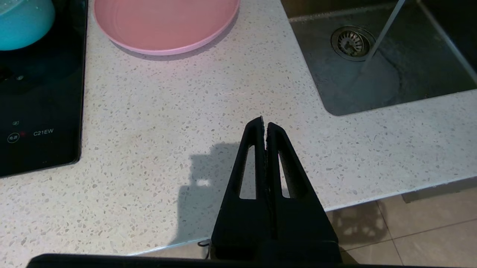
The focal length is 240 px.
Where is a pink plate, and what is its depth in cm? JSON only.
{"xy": [158, 27], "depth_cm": 34.4}
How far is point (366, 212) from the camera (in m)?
1.026
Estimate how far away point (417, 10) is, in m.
0.668
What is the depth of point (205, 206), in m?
0.249
